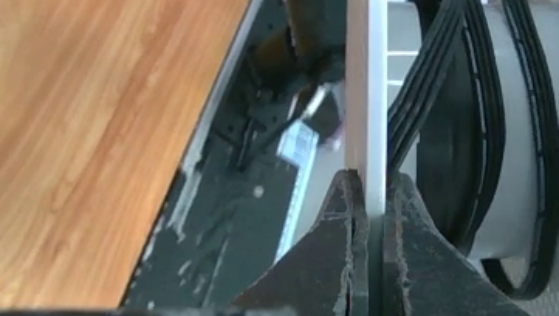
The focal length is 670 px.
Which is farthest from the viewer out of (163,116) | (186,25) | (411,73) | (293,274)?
(186,25)

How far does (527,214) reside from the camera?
16.7 cm

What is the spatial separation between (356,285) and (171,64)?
22.32 inches

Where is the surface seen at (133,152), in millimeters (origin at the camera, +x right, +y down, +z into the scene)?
(-117, -6, 580)

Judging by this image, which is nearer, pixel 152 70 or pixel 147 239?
pixel 147 239

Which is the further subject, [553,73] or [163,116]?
[163,116]

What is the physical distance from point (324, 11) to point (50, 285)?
30.4 cm

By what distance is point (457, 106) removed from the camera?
6.32 inches

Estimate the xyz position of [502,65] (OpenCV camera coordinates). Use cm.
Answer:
(5.7, -2.3, 16.4)

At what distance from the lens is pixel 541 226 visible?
0.17 meters

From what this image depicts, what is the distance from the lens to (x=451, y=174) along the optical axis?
0.16 m

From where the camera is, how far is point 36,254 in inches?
19.92

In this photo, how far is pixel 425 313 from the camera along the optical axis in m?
0.07

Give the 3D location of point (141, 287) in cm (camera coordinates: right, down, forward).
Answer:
(-10.3, 9.8, 54.6)

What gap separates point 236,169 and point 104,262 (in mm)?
151

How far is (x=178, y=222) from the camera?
0.58 m

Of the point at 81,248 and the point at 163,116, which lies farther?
the point at 163,116

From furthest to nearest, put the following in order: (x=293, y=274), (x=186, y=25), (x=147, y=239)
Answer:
(x=186, y=25) > (x=147, y=239) > (x=293, y=274)

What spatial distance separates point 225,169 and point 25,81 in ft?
0.60

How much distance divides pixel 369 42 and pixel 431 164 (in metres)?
0.06

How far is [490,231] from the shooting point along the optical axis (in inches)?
6.73

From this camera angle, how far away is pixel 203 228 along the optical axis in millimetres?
595

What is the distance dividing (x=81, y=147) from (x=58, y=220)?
0.202ft
